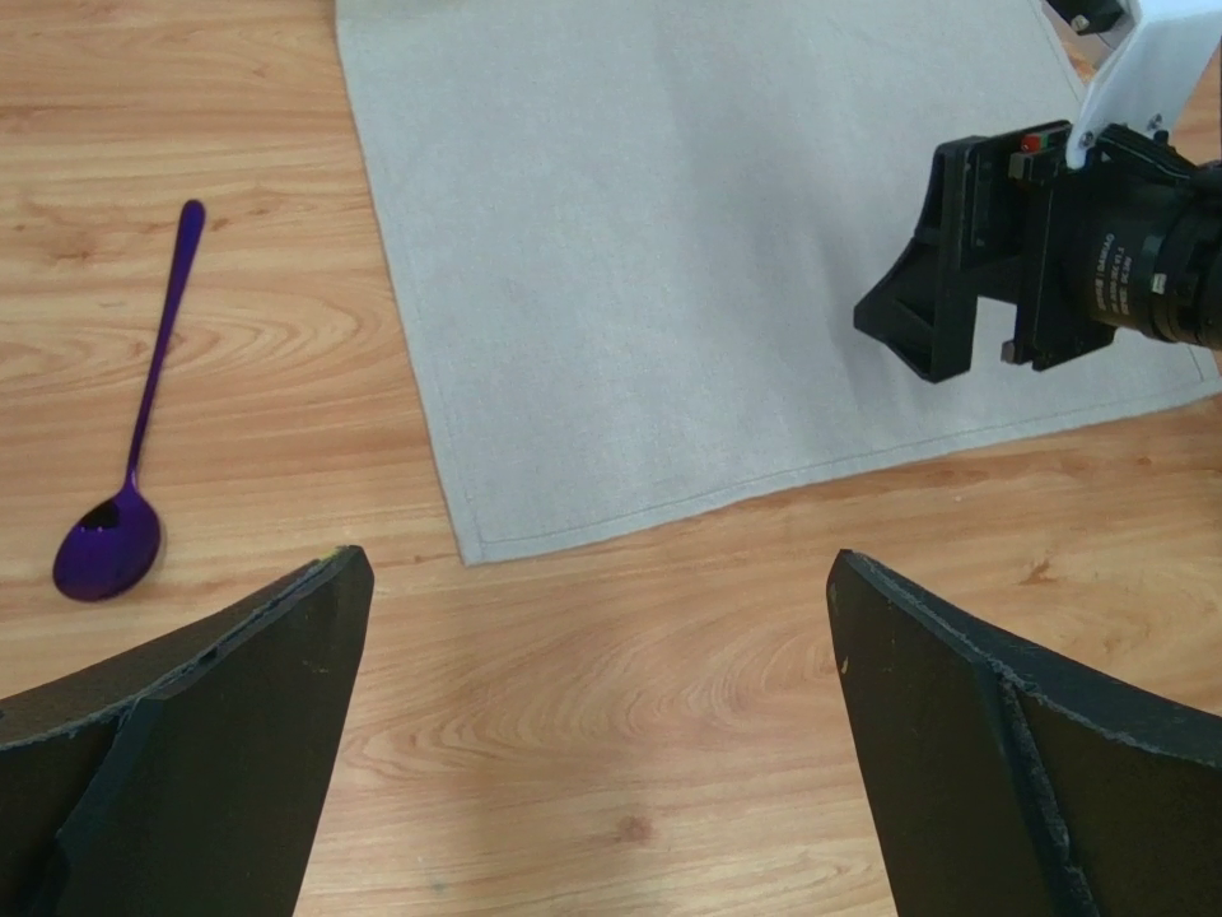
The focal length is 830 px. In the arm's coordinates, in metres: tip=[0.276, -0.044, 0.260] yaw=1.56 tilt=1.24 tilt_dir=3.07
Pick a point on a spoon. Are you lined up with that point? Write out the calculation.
Spoon: at (112, 543)
Going straight down, the gripper lands at: (506, 693)
Error right in the picture ~ -0.172 m
Error up in the picture ~ 0.055 m
Picture right, in the arm's axes = (cos(yaw), sin(yaw)) = (cos(1.56), sin(1.56)) = (0.011, 1.000)
Picture up, in the arm's axes = (-sin(yaw), cos(yaw)) = (-1.000, 0.011)
Move = error right * picture right + error up * picture up = -0.172 * (0.011, 1.000) + 0.055 * (-1.000, 0.011) = (-0.057, -0.171) m
Goal = tip + move = (0.276, -0.044) + (-0.057, -0.171) = (0.219, -0.215) m
Distance to move = sqrt((-0.057)**2 + (-0.171)**2) = 0.180 m
Lined up (within 0.02 m)? 0.180 >= 0.02, so no
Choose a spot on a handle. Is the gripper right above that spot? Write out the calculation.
Handle: at (191, 220)
Going straight down, the gripper lands at: (506, 693)
Error right in the picture ~ -0.173 m
Error up in the picture ~ 0.230 m
Picture right, in the arm's axes = (cos(yaw), sin(yaw)) = (cos(1.56), sin(1.56)) = (0.011, 1.000)
Picture up, in the arm's axes = (-sin(yaw), cos(yaw)) = (-1.000, 0.011)
Move = error right * picture right + error up * picture up = -0.173 * (0.011, 1.000) + 0.230 * (-1.000, 0.011) = (-0.232, -0.170) m
Goal = tip + move = (0.276, -0.044) + (-0.232, -0.170) = (0.044, -0.214) m
Distance to move = sqrt((-0.232)**2 + (-0.170)**2) = 0.288 m
Lined up (within 0.02 m)? 0.288 >= 0.02, so no
